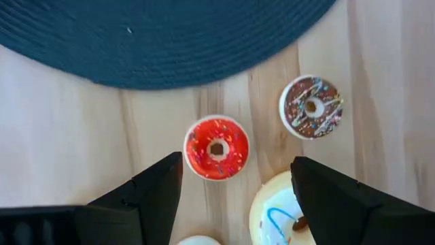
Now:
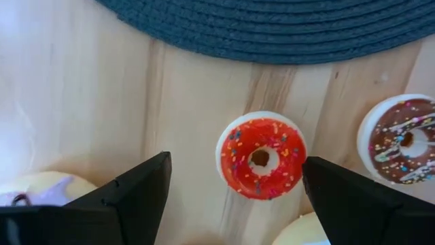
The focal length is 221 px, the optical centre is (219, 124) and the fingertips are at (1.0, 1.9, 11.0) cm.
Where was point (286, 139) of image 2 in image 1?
[227, 129]
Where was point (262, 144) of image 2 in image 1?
[212, 137]
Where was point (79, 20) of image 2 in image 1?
[66, 91]
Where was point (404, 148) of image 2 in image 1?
[311, 112]
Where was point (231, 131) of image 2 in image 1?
[189, 135]
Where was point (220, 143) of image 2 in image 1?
[184, 146]
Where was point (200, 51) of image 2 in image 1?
[153, 88]
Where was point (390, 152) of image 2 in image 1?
[299, 117]
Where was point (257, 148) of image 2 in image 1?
[210, 141]
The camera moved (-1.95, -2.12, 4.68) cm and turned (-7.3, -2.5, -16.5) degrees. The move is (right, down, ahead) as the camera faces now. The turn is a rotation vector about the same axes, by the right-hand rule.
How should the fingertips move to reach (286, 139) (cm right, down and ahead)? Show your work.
Match in image 1: (227, 129)
Lens distortion: small
With the camera's turn undone = (227, 129) rotated by (7.3, 2.5, 16.5) degrees = (239, 105)
Parallax in x = 239 - 286 = -47 px
Pixels from centre = 239 - 219 = 20 px
Depth = (focal length * move right - pixels from centre * move ahead) / parallax = (221 * (-1.95) - 20 * 4.68) / (-47) = (-430.95 - 93.6) / (-47) = -524.55 / (-47) = 11.2 cm
Right of the camera = (x - centre x) * depth / focal length = (286 - 219) * 11.2 / 221 = 3.4 cm
Down from the camera = (y - centre y) * depth / focal length = (139 - 124) * 11.2 / 221 = 0.8 cm
Offset = (right, down, depth) - fingertips = (3.4, 0.8, 11.2) - (1.0, 1.9, 11.0) = (2.4, -1.1, 0.2) cm
Between the fingers? maybe
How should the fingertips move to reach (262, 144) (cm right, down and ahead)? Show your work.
Match in image 1: (212, 137)
Lens distortion: small
With the camera's turn undone = (212, 137) rotated by (7.3, 2.5, 16.5) degrees = (222, 108)
Parallax in x = 222 - 262 = -40 px
Pixels from centre = 222 - 219 = 3 px
Depth = (focal length * move right - pixels from centre * move ahead) / parallax = (221 * (-1.95) - 3 * 4.68) / (-40) = (-430.95 - 14.04) / (-40) = -444.99 / (-40) = 11.1 cm
Right of the camera = (x - centre x) * depth / focal length = (262 - 219) * 11.1 / 221 = 2.2 cm
Down from the camera = (y - centre y) * depth / focal length = (144 - 124) * 11.1 / 221 = 1.0 cm
Offset = (right, down, depth) - fingertips = (2.2, 1.0, 11.1) - (1.0, 1.9, 11.0) = (1.2, -0.9, 0.1) cm
Between the fingers? yes
